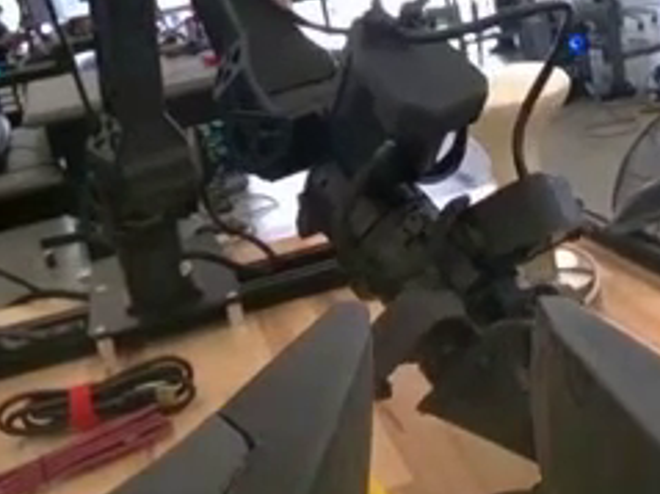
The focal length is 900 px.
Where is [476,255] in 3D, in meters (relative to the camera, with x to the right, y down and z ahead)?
(0.072, 0.004, 0.438)

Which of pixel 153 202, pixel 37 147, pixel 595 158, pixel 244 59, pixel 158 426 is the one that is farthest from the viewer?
pixel 595 158

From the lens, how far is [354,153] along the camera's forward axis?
1.477ft

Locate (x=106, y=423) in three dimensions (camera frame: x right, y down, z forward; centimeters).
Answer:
(-14.6, 11.5, 60.7)

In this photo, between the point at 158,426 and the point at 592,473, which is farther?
the point at 158,426

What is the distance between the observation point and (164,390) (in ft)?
2.03

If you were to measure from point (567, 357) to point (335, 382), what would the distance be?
0.083 feet

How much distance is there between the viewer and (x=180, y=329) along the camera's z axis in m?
0.74

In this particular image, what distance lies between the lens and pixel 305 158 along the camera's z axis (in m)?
0.49

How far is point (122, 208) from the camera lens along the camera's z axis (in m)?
0.70

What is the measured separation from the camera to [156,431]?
0.59m

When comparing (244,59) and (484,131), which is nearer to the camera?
(244,59)

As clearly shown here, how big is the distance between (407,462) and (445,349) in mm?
117

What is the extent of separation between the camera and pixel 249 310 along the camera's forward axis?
76.6 cm

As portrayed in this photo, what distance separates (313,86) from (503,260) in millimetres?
145

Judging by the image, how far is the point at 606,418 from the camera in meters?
0.08

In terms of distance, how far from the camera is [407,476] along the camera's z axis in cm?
49.5

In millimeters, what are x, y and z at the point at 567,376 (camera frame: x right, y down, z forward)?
(24, 13, 90)

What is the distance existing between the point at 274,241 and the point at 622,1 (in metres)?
4.53

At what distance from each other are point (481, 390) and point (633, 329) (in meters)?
0.23

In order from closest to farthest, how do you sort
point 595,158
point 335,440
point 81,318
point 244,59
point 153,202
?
point 335,440 < point 244,59 < point 153,202 < point 81,318 < point 595,158

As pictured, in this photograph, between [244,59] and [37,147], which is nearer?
[244,59]

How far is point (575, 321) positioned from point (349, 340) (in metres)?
0.03
